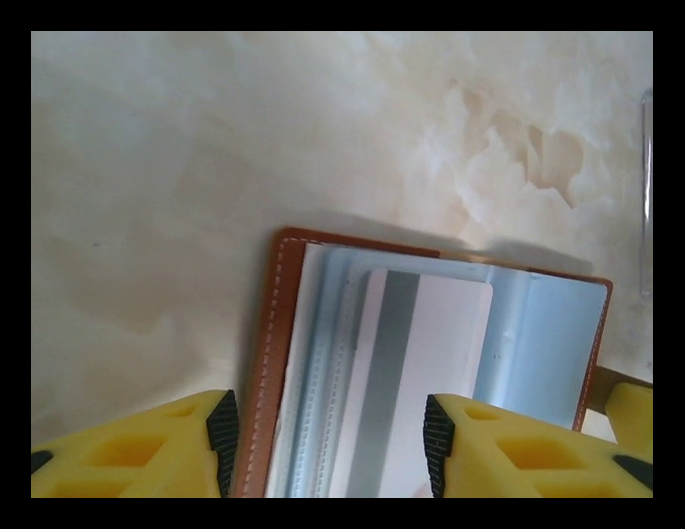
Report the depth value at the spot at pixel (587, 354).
18.6 centimeters
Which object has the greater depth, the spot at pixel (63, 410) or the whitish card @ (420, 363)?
The whitish card @ (420, 363)
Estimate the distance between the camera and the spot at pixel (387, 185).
12.5 centimeters
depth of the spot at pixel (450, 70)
13.1 centimeters
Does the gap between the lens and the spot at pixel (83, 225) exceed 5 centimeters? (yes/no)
Yes
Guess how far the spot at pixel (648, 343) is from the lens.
24.0 centimeters
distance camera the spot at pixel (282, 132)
10.5 centimeters
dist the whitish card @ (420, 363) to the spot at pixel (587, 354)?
9.9 centimeters
